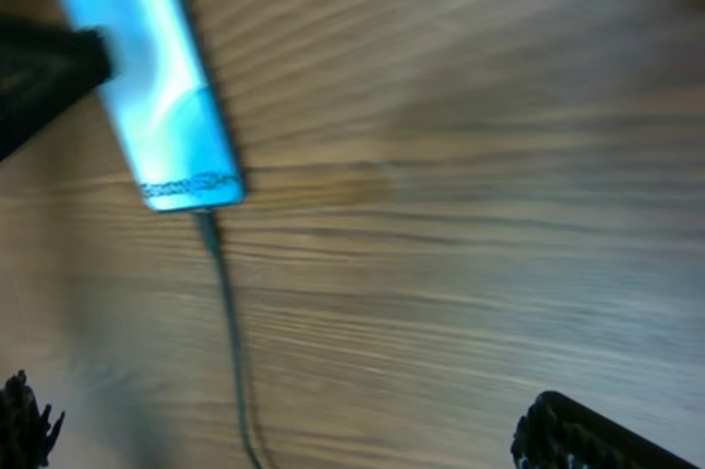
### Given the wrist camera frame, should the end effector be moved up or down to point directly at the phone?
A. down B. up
B

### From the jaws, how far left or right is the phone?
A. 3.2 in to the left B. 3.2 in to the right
A

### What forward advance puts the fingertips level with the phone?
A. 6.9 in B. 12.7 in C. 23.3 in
A

